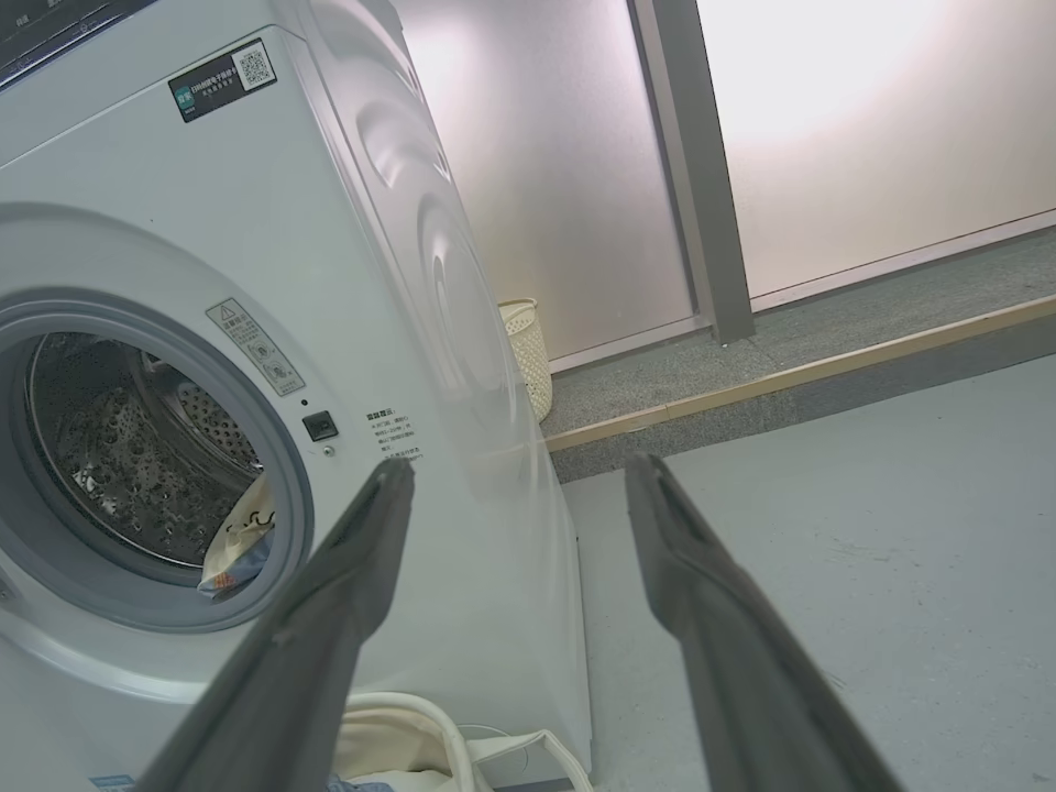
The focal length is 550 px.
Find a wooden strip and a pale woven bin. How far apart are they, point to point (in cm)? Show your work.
Wooden strip: pixel (711, 399), depth ~ 109.4 cm
Pale woven bin: pixel (519, 309), depth ~ 108.3 cm
Difference in the image plane ~ 42.5 cm
Depth difference = 109.4 - 108.3 = 1.1 cm
Straight-line distance = sqrt(difference in the image plane**2 + depth difference**2) = sqrt(42.5**2 + 1.1**2) = 42.5 cm
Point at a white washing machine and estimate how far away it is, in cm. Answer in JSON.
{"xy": [157, 309], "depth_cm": 40.9}
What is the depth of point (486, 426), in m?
0.544
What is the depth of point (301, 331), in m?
0.390
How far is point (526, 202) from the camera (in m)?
1.343
